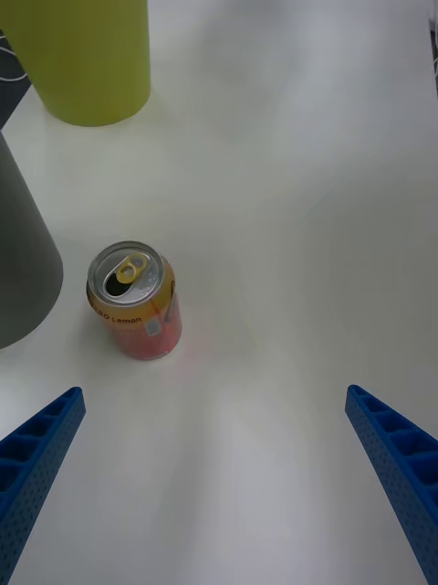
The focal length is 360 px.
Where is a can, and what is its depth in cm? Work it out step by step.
Position in the image: (137, 306)
Edge pixels: (105, 322), (174, 275)
Apparent span = √((174 - 105)² + (322 - 275)²) = 83 px
True span ≈ 6.0 cm
Distance = focal length × true span / apparent span = 360 × 6.0 / 83 = 26.0 cm
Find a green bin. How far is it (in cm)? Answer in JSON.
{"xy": [87, 55], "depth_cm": 40.3}
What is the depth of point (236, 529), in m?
0.292
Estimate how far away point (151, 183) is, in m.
0.452
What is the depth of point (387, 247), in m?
0.420
